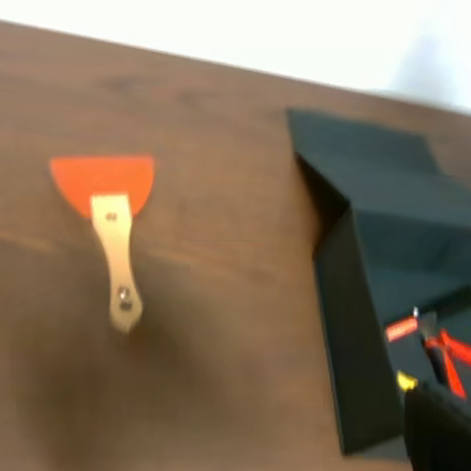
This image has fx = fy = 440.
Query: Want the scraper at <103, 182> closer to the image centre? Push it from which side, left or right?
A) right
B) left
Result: B
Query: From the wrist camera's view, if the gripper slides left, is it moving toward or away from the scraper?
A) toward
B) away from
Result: A
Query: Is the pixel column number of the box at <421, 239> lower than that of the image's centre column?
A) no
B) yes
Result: A
